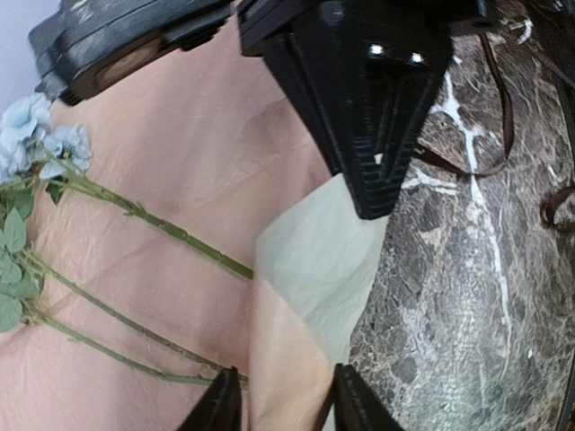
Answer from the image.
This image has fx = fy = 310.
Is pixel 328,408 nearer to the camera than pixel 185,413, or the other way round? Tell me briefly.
pixel 185,413
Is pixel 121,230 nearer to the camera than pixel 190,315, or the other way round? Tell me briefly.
pixel 190,315
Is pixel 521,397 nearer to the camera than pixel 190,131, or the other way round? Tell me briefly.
pixel 521,397
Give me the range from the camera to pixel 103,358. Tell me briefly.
About 8 inches from the camera.
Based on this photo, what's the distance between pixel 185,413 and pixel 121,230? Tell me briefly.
8 inches or so.
